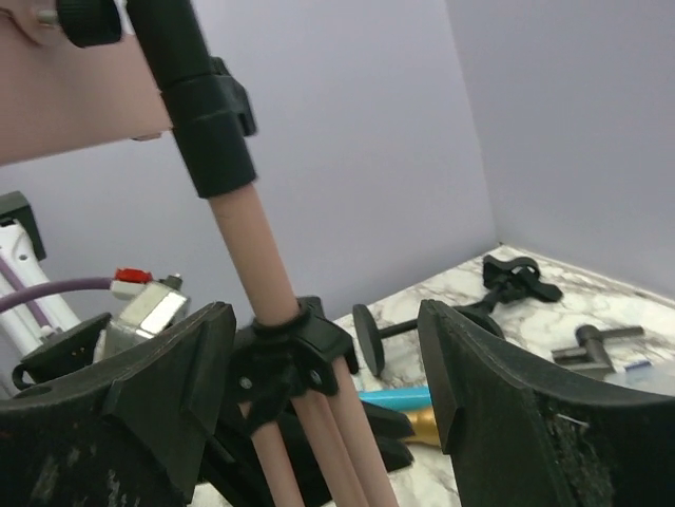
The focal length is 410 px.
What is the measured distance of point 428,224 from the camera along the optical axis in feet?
2.970

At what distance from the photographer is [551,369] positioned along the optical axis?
0.271 feet

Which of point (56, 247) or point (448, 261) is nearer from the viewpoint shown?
point (56, 247)

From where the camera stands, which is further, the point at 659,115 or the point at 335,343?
the point at 659,115

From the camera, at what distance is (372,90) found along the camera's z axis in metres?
0.798

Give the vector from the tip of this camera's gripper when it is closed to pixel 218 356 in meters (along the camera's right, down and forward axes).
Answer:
(-0.034, 0.013, -0.013)

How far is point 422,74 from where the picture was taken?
2.679 ft

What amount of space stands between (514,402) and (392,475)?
457mm

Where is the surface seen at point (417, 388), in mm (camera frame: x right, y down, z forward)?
(99, 171, 535)

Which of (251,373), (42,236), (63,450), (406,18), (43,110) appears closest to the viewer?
(63,450)

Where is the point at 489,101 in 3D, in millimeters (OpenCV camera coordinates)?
(291, -301, 802)

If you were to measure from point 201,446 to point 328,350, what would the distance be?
59mm

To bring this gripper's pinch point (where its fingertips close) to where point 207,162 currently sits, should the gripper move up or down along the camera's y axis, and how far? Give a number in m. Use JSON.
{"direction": "up", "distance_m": 0.053}

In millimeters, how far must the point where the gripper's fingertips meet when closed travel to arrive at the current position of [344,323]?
681

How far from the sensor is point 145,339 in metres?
0.195

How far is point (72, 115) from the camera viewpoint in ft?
0.499

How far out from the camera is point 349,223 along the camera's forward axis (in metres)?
0.853

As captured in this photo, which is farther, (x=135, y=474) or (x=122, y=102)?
(x=122, y=102)

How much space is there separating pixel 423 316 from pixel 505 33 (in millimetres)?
721

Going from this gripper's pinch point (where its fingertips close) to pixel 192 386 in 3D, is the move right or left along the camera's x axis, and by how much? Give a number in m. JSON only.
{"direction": "left", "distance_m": 0.035}

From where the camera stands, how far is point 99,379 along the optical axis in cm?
8.1

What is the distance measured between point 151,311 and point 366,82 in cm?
70.1

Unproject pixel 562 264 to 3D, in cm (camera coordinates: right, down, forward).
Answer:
(41.4, 1.5, 76.7)

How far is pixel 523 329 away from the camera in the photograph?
2.070 feet

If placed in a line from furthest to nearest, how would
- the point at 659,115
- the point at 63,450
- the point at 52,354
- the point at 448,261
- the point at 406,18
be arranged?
the point at 448,261
the point at 406,18
the point at 659,115
the point at 52,354
the point at 63,450

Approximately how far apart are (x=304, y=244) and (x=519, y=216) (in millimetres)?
451

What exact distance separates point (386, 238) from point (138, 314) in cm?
71.4
